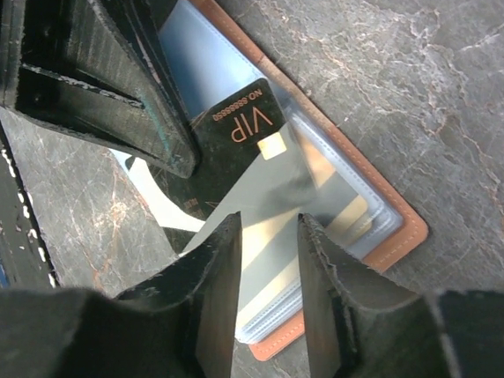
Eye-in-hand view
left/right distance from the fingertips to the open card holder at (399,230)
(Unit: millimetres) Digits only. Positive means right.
52
